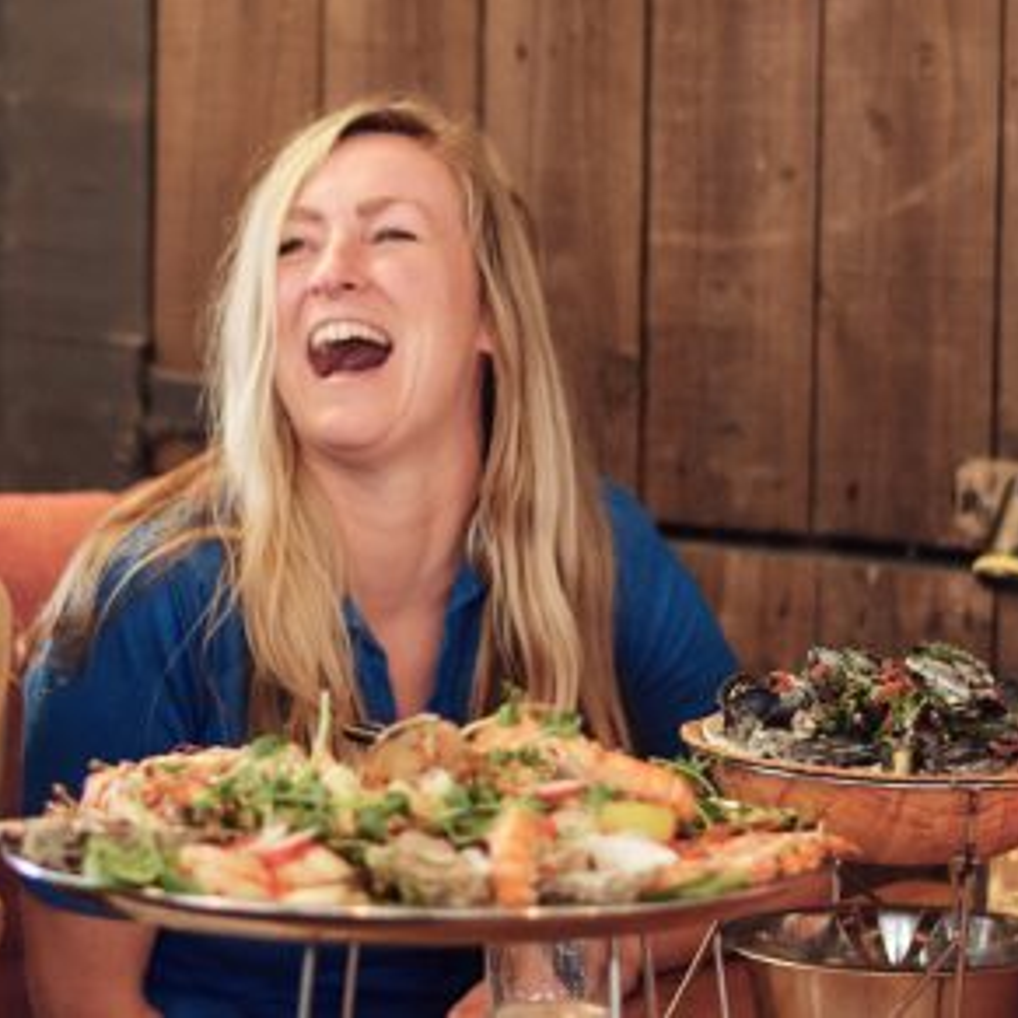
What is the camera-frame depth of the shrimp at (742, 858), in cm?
201.0
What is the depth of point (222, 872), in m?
1.94
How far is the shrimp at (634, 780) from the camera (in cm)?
211.9
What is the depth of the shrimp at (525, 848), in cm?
193.5
